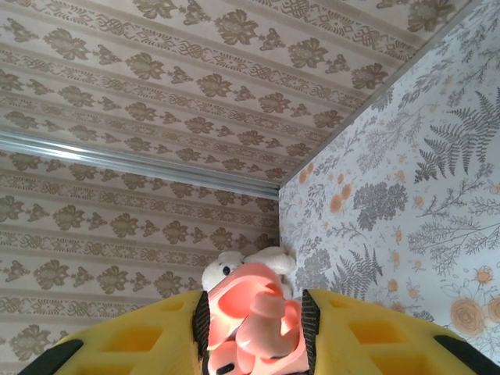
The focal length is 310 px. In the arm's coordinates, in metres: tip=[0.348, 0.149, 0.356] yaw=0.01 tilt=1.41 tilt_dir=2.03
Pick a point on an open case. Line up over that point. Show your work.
Open case: pixel (254, 320)
Spot straight below the gripper: right of the image
Gap right in the image ≈ -0.023 m
Gap up in the image ≈ 0.001 m
Image right, in the arm's axes = (cos(yaw), sin(yaw)) = (cos(0.01), sin(0.01)) = (1.000, 0.010)
Image up, in the arm's axes = (-sin(yaw), cos(yaw)) = (-0.010, 1.000)
Move = gap right × image right + gap up × image up = -0.023 × (1.000, 0.010) + 0.001 × (-0.010, 1.000) = (-0.023, 0.001) m
New position = tip + move = (0.348, 0.149) + (-0.023, 0.001) = (0.325, 0.150) m
Length of the move = √((-0.023)² + 0.001²) = 0.023 m
Lined up before moving (within 0.02 m)? 0.023 ≥ 0.02, so no
